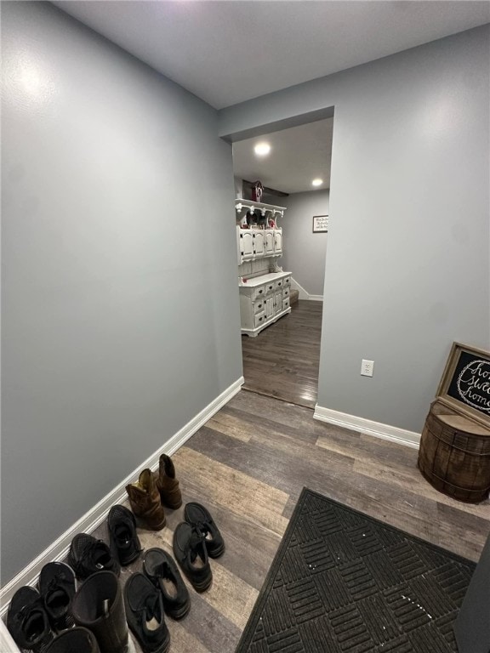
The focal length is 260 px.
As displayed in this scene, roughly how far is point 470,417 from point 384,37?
1.96 meters

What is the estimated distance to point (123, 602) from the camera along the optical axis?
1029 millimetres

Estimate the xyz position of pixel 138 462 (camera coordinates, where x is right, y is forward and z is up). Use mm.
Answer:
(-652, 1572, -833)

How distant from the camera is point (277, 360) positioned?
3123 mm

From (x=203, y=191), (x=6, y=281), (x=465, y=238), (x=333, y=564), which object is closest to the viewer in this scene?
(x=6, y=281)

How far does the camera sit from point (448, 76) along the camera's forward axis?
127 centimetres

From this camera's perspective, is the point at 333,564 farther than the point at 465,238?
No

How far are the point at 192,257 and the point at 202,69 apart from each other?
1.00 m

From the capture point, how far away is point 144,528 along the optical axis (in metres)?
1.34

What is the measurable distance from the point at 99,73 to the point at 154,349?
4.42ft

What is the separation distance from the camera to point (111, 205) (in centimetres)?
125

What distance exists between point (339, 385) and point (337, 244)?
1.04 m

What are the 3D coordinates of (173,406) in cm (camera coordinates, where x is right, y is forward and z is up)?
(-50, 179, -56)

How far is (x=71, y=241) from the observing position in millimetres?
1116

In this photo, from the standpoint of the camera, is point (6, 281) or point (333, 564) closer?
point (6, 281)

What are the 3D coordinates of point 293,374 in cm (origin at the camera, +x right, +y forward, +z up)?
(52, 280, -52)

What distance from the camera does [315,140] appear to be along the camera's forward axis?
101 inches

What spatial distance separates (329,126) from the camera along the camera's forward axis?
2.24m

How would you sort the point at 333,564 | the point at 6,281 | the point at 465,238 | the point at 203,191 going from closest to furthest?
1. the point at 6,281
2. the point at 333,564
3. the point at 465,238
4. the point at 203,191

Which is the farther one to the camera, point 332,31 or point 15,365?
point 332,31

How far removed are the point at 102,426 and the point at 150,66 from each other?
1905 mm

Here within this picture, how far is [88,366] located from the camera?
1.24 metres

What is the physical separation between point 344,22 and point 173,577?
8.20 ft
